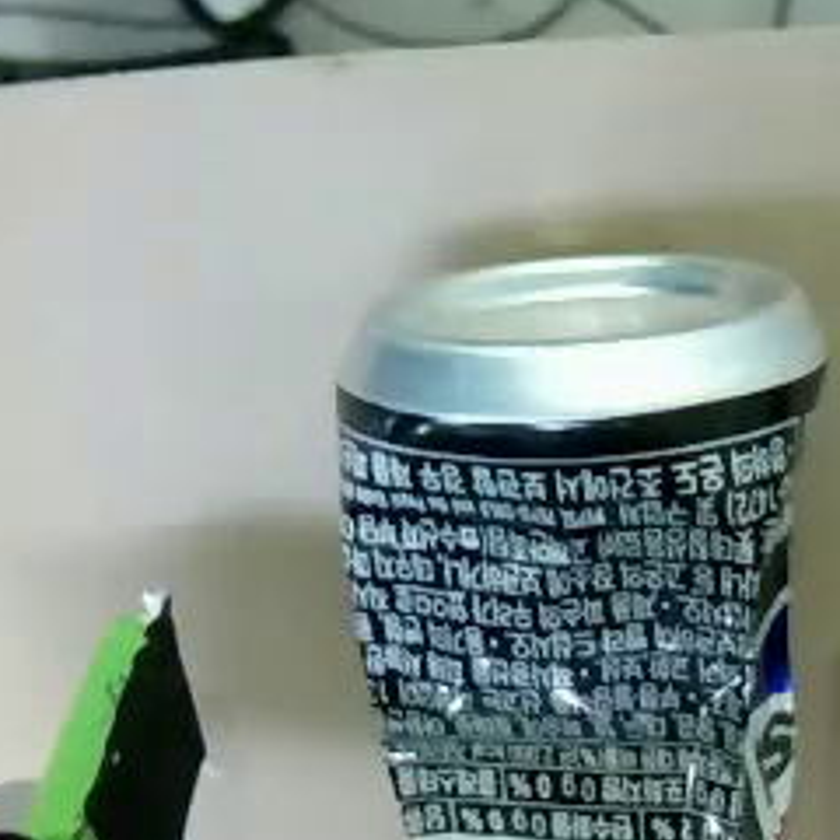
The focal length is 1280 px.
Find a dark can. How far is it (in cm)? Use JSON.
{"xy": [568, 432], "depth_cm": 11.2}
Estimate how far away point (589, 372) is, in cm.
11.3
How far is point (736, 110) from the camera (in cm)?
15.3
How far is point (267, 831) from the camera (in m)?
0.178
